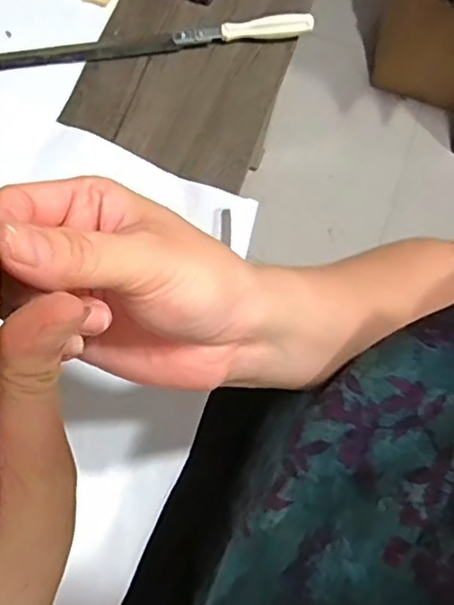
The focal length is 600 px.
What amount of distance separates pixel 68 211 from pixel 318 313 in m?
0.127

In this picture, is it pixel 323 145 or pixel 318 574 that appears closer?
pixel 318 574

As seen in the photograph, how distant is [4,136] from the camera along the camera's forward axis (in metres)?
0.488

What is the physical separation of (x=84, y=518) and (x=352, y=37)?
142.3cm

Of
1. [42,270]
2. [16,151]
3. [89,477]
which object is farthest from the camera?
[16,151]

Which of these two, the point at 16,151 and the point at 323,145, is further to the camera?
the point at 323,145

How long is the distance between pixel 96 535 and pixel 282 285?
226 mm

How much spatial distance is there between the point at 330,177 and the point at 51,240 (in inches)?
46.90

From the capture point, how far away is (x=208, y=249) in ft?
0.781

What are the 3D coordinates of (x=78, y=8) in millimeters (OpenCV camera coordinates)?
(-138, -273, 534)

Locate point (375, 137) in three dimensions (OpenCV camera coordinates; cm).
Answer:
(31.5, -36.1, 136.8)

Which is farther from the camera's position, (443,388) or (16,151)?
(16,151)

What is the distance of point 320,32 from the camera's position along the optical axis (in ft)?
4.835

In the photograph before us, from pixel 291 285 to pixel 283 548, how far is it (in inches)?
4.56

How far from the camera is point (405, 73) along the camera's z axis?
144.6 cm

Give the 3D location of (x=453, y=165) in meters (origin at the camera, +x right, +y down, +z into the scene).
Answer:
(0.475, -0.296, 1.376)

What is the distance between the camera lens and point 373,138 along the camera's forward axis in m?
1.369

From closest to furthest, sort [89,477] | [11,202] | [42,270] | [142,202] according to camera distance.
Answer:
[42,270], [11,202], [142,202], [89,477]

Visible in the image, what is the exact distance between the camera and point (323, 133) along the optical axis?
1347mm

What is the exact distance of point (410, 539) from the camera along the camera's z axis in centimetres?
23.8

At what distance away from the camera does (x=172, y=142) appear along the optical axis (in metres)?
0.499

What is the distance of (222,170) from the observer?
492mm
